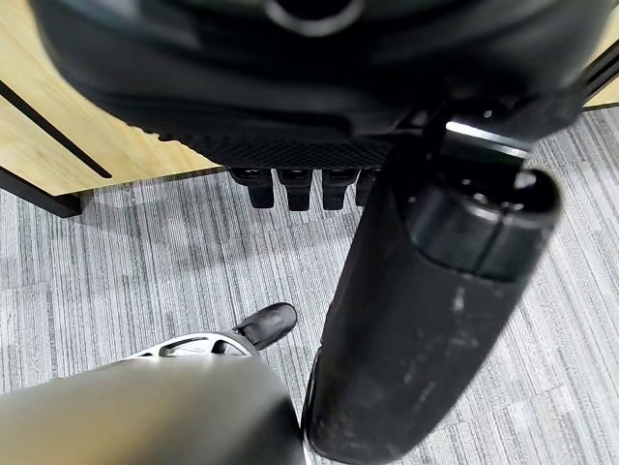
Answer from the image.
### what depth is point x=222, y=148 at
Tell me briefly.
Depth: 0.075m.

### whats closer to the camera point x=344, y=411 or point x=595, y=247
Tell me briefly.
Point x=344, y=411, it seems.

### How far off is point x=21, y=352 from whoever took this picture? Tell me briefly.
About 0.564m from the camera.

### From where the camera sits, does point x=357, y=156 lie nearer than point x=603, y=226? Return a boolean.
true

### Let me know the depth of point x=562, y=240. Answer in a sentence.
It's about 0.734m away.

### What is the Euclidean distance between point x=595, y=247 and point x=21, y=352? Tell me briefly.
1.303m or so.

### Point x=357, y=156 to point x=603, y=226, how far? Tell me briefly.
Just about 0.986m.

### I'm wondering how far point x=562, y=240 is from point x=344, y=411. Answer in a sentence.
I'd say 0.888m.

